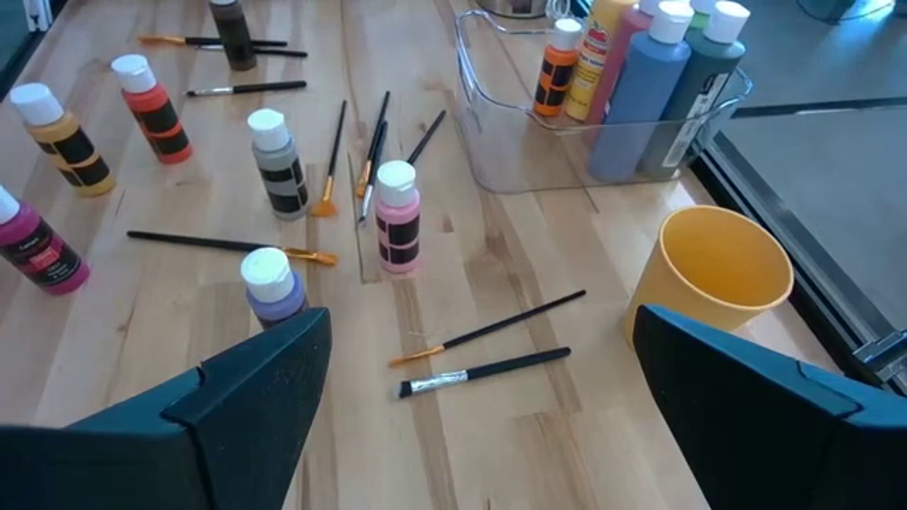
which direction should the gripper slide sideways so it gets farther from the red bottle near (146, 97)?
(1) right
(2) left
1
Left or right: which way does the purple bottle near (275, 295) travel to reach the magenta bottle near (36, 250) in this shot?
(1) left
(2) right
1
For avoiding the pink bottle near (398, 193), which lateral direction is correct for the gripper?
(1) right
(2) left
1
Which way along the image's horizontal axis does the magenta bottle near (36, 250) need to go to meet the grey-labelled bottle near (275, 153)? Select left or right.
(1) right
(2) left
1
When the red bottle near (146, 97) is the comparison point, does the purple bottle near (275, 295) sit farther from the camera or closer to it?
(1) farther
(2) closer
2
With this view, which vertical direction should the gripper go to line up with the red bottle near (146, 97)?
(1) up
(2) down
1
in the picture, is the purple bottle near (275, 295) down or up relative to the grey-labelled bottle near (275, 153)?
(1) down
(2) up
1
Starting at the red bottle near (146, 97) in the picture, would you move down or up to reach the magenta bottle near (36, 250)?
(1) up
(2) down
2
